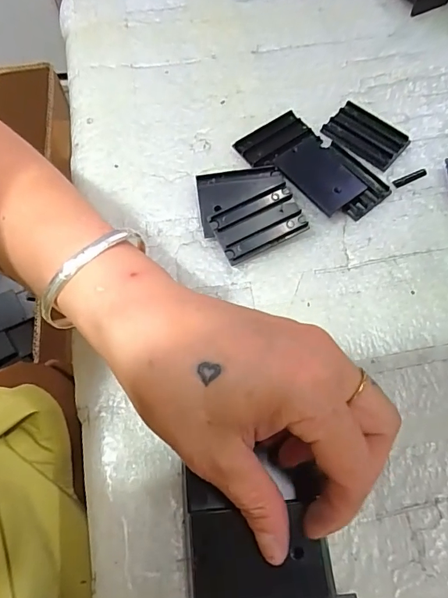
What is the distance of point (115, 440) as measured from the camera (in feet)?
0.782

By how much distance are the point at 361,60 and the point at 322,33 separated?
0.041 metres

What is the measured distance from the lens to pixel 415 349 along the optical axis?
0.259m

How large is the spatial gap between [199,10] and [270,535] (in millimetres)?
395

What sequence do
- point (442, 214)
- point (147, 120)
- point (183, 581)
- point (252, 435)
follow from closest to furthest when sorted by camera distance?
point (252, 435) → point (183, 581) → point (442, 214) → point (147, 120)

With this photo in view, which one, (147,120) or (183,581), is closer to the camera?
(183,581)

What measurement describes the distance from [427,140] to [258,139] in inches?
4.81

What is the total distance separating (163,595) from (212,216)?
0.678 feet

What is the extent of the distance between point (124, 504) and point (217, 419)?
9.9cm

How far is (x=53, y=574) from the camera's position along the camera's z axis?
28.1 cm

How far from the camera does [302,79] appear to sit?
344 mm

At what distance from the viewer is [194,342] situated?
16.3 cm

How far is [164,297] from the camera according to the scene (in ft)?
0.582

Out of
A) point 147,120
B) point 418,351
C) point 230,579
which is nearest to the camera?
point 230,579

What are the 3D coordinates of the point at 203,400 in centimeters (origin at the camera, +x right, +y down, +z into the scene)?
(-0.7, 3.6, 16.0)

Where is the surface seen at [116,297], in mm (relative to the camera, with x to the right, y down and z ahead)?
(-42, -1, 175)

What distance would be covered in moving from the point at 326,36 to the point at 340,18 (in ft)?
0.091

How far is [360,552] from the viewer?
21.7 cm

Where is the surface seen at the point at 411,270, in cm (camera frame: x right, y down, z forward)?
(11.8, -1.8, 28.0)

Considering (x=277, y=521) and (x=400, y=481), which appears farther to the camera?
(x=400, y=481)

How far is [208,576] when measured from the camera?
194 mm

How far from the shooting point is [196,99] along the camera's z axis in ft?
1.113
